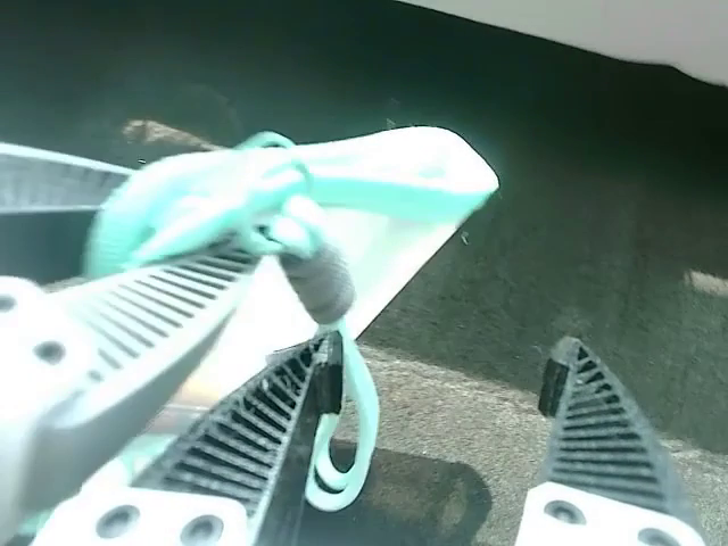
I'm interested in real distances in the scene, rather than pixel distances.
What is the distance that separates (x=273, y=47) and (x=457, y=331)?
0.263 m

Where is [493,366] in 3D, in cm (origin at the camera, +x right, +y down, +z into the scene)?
(7.2, 5.9, 32.2)

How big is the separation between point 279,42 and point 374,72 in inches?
3.13

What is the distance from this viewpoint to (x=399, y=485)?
11.80 inches

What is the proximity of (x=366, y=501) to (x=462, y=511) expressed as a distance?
0.181ft

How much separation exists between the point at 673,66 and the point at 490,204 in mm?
195

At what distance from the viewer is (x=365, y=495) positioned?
0.298 metres

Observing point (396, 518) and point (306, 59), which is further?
point (306, 59)

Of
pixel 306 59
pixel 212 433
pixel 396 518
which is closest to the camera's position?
pixel 212 433

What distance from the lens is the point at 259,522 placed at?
7.8 centimetres

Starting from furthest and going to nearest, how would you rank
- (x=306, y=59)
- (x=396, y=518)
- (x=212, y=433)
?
1. (x=306, y=59)
2. (x=396, y=518)
3. (x=212, y=433)

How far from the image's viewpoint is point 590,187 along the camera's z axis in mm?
367

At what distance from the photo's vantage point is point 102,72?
0.393 metres

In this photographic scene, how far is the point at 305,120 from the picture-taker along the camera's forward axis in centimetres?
38.2

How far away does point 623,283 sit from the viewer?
0.342m

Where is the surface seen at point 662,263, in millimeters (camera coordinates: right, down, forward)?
(192, -7, 347)

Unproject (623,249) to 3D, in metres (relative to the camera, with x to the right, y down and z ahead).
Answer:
(0.167, -0.016, 0.350)

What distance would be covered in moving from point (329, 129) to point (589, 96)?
20.0 cm

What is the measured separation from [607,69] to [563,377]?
367mm

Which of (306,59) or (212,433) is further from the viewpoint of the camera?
(306,59)

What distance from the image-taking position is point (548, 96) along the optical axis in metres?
0.393

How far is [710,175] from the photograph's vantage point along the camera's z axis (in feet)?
1.223
